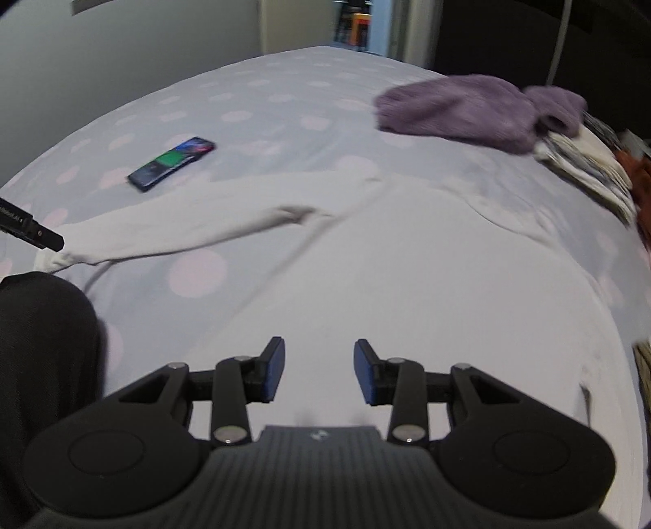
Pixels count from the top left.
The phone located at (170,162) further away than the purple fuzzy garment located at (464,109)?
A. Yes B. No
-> B
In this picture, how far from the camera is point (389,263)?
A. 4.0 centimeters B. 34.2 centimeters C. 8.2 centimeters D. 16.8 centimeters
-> B
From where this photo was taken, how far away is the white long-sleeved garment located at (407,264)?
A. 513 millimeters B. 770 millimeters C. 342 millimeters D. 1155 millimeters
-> C
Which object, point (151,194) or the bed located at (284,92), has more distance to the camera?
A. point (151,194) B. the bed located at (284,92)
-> B
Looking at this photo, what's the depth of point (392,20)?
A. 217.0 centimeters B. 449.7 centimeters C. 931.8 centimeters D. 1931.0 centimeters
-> A
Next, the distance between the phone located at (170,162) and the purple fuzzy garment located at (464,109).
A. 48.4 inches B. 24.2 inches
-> B
